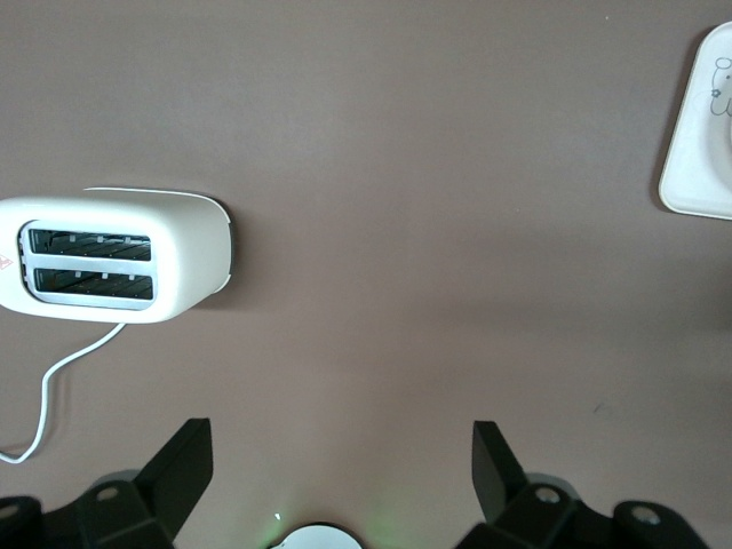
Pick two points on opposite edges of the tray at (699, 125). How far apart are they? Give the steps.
Actual span ≈ 18.9 cm
Opposite edges: (694, 57), (694, 215)
Apparent span = 215 - 57 = 158 px
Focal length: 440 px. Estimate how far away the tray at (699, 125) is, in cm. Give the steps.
Distance from the camera = focal length × actual span / apparent span = 440 × 18.9 / 158 = 52.6 cm
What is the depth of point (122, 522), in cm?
9.1
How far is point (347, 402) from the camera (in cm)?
65.6
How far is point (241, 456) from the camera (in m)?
0.686
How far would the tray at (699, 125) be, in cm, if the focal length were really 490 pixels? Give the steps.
Distance from the camera = focal length × actual span / apparent span = 490 × 18.9 / 158 = 58.6 cm
